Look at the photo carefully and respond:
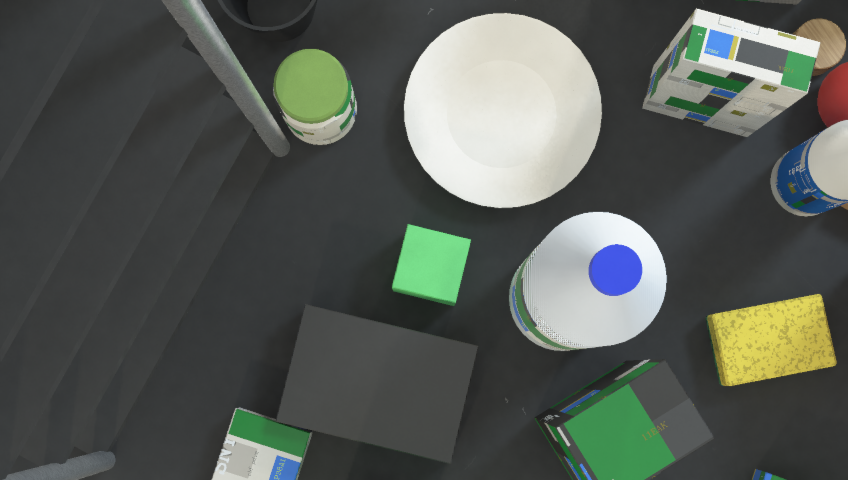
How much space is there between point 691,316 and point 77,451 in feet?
1.714

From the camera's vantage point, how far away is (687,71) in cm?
92.4

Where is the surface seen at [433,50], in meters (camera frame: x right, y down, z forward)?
(0.008, -0.159, 1.054)

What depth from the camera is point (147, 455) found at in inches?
40.98

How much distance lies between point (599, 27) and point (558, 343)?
31.0 centimetres

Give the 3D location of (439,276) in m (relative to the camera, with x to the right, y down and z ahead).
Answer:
(0.012, 0.029, 1.003)

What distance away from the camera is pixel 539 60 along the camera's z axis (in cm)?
106.5

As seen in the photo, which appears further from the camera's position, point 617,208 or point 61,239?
point 617,208

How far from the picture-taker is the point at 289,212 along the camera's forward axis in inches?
41.77

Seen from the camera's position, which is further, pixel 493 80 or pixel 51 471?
pixel 493 80

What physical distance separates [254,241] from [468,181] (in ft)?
0.613

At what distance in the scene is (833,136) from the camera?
0.929 m

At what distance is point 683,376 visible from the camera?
1.046 m

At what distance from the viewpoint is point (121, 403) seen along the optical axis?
40.67 inches

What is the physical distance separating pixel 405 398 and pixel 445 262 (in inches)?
4.45

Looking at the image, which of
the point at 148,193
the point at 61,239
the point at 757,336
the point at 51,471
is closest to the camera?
the point at 61,239

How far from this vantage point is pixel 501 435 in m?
1.042
